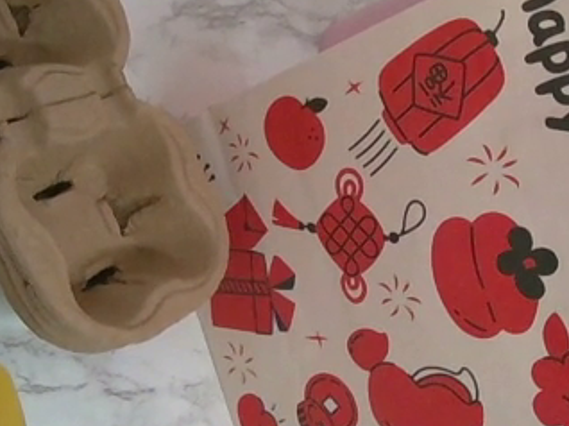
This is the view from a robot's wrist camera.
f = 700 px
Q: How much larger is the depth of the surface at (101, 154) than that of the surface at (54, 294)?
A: 6.4 cm
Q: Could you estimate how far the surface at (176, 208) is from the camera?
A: 35.3 cm
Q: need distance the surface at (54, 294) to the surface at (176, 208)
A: 8.4 cm
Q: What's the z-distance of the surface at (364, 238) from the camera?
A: 33.3 cm
